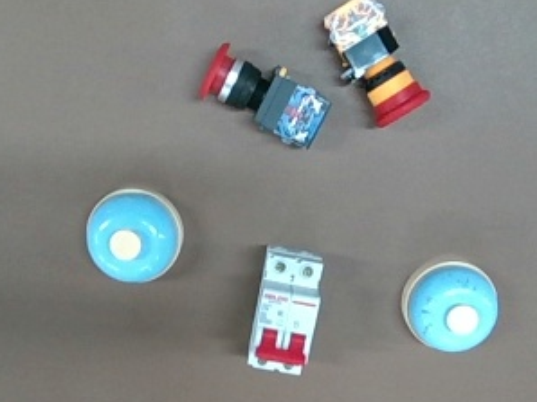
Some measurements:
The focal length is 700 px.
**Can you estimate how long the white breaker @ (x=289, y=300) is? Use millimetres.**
77 mm

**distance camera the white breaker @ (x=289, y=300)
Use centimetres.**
42.7 cm

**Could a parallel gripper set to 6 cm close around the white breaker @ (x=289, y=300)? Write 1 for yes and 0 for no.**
1

